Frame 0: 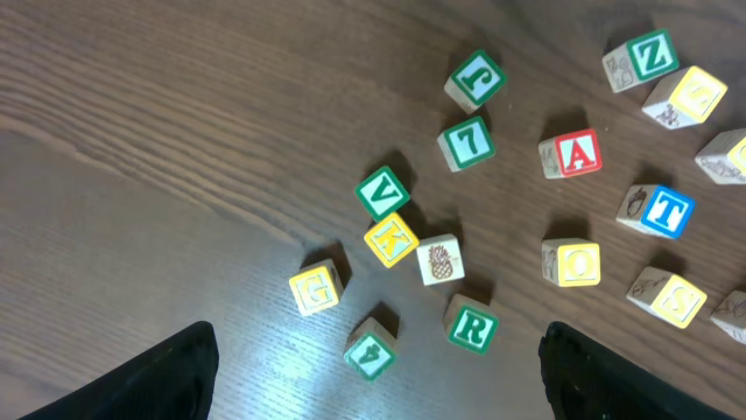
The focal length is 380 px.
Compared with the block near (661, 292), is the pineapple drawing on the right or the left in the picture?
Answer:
Left
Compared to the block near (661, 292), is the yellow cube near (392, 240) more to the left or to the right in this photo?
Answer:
Left
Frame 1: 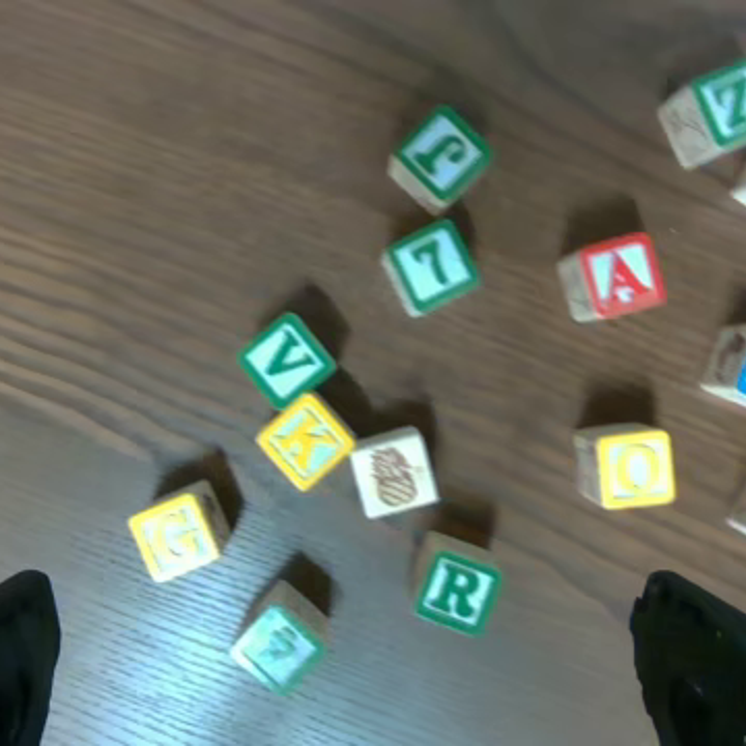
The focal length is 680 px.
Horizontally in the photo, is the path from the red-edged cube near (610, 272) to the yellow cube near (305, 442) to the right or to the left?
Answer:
Left
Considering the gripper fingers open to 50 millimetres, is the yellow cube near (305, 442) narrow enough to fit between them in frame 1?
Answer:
Yes
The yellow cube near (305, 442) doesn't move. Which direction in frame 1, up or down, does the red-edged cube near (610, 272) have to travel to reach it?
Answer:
Down
